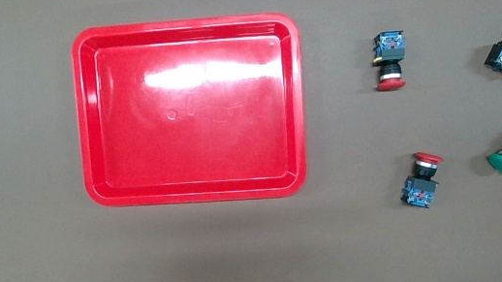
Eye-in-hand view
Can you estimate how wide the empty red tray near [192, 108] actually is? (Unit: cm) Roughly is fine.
33

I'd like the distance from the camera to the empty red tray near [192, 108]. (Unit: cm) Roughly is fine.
57

